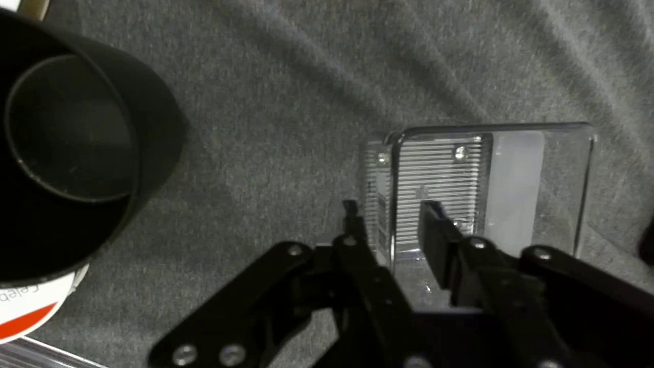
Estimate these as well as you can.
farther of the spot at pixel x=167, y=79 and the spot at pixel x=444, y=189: The spot at pixel x=444, y=189.
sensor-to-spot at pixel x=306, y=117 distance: 22.6 centimetres.
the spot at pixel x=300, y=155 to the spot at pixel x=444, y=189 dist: 9.9 centimetres.
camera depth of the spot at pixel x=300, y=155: 23.1 centimetres.
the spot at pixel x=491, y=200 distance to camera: 25.6 centimetres.
